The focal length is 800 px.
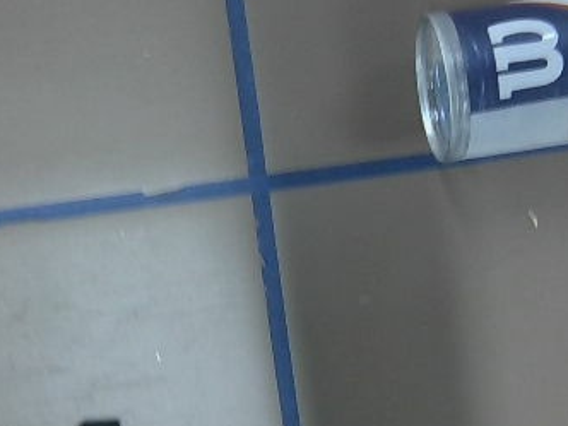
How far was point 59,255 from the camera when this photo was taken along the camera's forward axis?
43.8 centimetres

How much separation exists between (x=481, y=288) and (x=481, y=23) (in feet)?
0.505

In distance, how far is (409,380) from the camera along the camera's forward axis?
451 mm

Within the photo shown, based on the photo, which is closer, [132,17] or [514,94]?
[514,94]

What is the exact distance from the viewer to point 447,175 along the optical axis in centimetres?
43.5

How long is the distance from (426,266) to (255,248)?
95 mm

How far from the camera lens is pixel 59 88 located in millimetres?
426

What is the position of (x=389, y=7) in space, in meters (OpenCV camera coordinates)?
(0.055, -0.107, 0.422)

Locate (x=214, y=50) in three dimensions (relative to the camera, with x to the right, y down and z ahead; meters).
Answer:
(-0.036, -0.085, 0.424)

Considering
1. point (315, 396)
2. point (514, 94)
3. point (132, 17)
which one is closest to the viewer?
point (514, 94)

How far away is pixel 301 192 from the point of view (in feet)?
1.427

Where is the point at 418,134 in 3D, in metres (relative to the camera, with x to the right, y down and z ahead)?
(0.072, -0.042, 0.432)

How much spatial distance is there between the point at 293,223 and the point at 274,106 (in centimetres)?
6.3

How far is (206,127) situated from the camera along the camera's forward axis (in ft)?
1.409

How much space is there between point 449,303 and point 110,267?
18.8 centimetres

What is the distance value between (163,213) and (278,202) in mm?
62

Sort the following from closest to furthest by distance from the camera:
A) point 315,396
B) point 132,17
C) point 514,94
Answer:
1. point 514,94
2. point 132,17
3. point 315,396

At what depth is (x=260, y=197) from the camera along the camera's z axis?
43.5cm

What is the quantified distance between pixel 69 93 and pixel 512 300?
266 mm

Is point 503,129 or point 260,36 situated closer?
point 503,129

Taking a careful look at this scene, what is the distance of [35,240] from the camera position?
437mm

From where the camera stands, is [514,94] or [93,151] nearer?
[514,94]

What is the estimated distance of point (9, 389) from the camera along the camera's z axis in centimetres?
44.9
